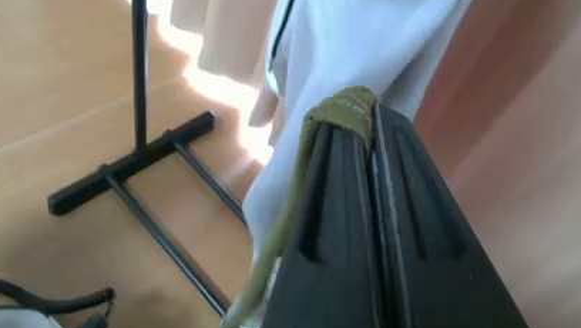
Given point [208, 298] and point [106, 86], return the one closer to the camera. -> point [208, 298]
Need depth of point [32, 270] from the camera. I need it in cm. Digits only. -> 82.9
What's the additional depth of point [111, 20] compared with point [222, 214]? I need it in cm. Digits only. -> 19.1
